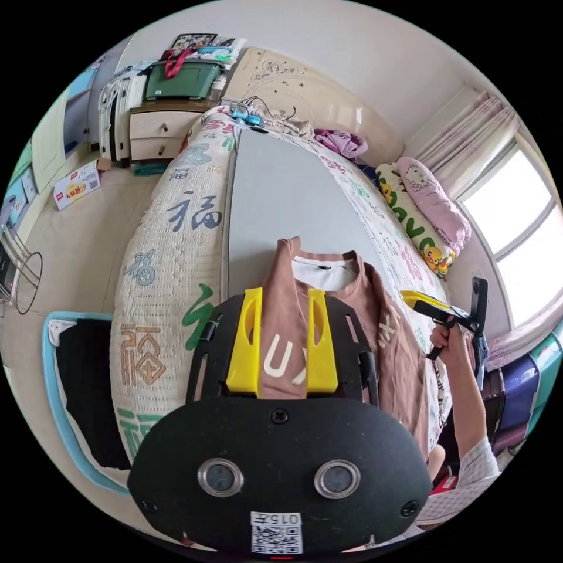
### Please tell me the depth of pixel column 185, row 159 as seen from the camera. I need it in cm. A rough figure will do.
34

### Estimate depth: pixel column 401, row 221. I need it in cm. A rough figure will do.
97

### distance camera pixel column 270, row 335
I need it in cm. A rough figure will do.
19

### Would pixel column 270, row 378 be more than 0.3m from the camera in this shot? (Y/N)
N.

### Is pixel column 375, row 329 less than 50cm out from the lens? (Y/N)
Y.

